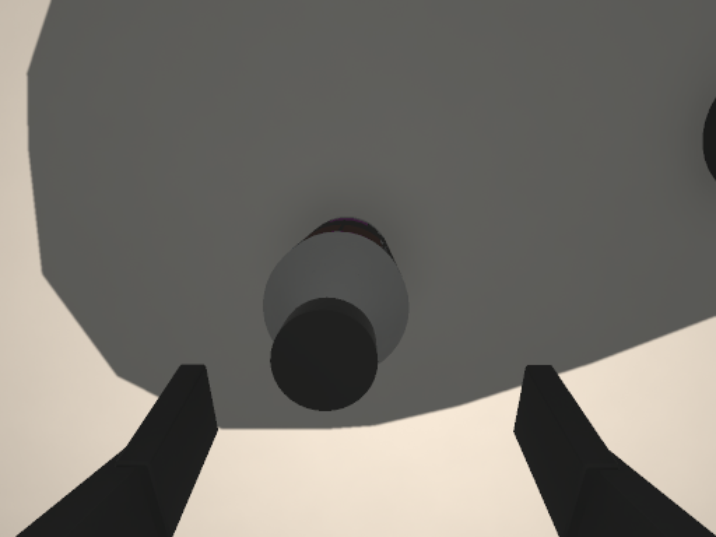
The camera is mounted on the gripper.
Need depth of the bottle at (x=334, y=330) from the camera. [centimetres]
Around 11.3 cm.
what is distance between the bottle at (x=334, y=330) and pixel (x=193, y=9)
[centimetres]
Best guess: 24.5 cm.
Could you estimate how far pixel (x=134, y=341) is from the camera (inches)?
11.6 in, roughly.
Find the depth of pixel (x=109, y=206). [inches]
I'd say 10.9 in.
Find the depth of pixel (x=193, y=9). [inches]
The camera is 10.0 in from pixel (x=193, y=9).
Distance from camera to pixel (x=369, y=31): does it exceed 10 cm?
yes
